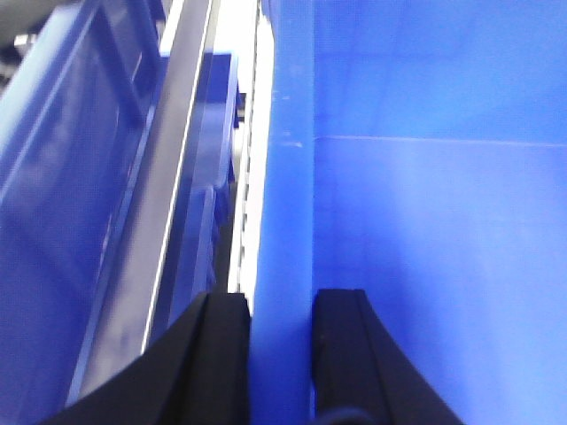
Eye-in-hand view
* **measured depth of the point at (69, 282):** 29cm
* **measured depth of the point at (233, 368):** 8cm
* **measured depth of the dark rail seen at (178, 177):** 39cm
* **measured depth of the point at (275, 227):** 13cm
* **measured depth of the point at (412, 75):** 28cm
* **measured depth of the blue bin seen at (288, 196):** 14cm
